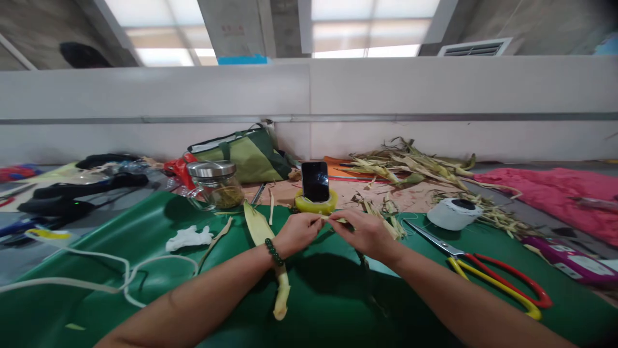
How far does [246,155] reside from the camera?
1.555 ft

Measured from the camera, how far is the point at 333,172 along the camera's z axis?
0.625 metres

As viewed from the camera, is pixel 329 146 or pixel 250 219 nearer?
pixel 250 219

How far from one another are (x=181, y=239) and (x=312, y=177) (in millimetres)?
360

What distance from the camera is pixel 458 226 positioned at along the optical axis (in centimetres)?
35.8

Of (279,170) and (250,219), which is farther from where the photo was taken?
(279,170)

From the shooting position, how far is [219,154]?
1.425 ft

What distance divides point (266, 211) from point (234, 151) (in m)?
0.257

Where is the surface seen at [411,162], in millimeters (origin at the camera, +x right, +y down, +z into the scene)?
(416, -70, 596)

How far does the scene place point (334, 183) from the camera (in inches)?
22.05

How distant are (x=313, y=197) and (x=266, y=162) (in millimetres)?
229

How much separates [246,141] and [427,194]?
0.634 metres

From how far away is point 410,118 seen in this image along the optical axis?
565mm

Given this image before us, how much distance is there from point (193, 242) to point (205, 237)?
22 millimetres

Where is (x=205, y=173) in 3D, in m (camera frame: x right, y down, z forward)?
(-0.245, -0.008, 0.367)

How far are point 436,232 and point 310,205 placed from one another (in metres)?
0.323

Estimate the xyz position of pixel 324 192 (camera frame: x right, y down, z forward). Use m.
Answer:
(0.053, 0.060, 0.429)

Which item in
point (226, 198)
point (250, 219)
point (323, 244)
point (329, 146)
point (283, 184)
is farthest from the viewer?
point (329, 146)

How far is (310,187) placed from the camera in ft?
1.403

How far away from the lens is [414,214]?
1.366 feet

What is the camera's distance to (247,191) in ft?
1.759

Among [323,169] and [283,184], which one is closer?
[323,169]

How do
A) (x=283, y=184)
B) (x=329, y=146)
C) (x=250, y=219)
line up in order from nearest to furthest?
(x=250, y=219) < (x=283, y=184) < (x=329, y=146)
